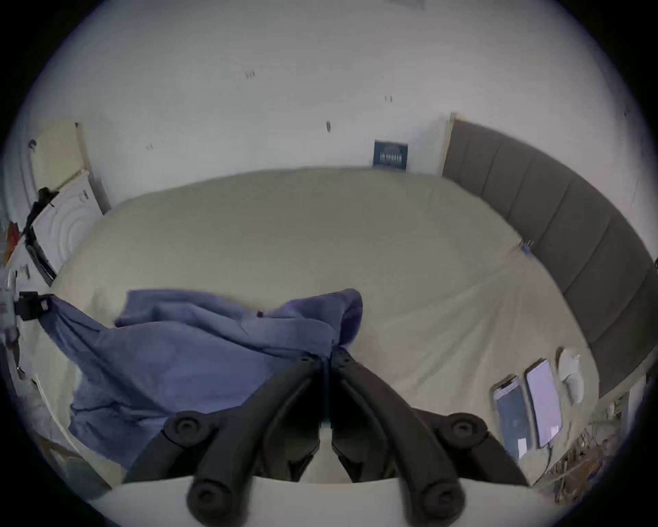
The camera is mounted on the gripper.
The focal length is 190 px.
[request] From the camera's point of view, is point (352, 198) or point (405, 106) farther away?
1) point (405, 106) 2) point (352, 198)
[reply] 1
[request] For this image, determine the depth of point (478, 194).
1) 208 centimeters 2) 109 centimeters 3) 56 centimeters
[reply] 3
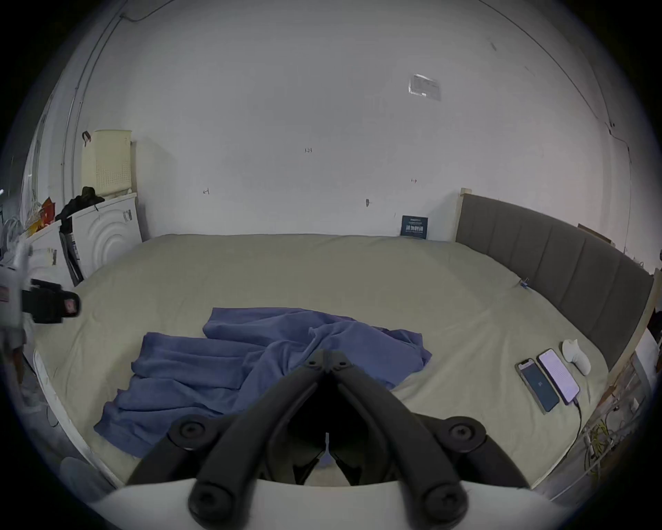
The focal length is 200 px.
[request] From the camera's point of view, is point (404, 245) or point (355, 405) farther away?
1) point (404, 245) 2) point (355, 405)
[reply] 1
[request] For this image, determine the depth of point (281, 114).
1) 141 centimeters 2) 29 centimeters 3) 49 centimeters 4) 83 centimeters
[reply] 4
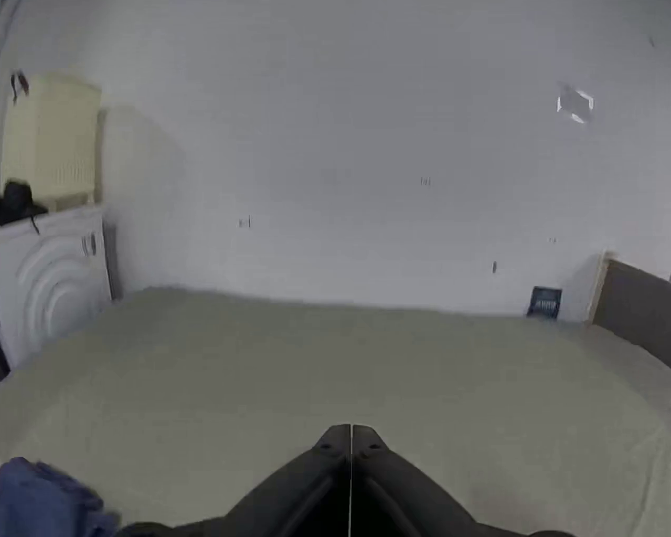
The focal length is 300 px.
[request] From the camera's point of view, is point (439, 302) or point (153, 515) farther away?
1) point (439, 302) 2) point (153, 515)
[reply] 1
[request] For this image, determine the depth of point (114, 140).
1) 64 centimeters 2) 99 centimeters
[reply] 2
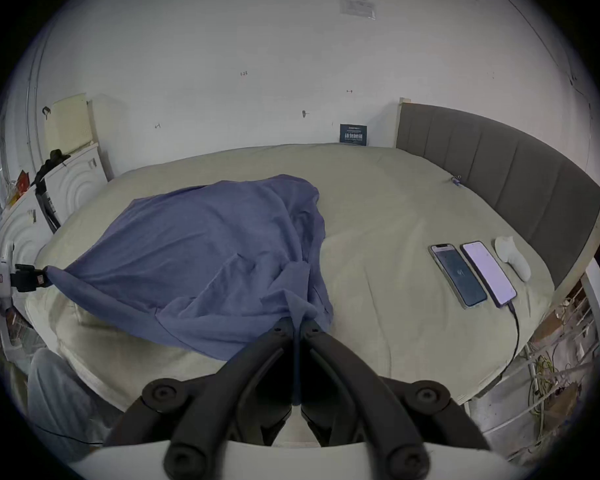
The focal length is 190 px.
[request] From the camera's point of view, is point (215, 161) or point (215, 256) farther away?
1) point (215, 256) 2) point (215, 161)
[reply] 2
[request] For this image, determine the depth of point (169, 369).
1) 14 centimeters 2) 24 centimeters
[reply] 1
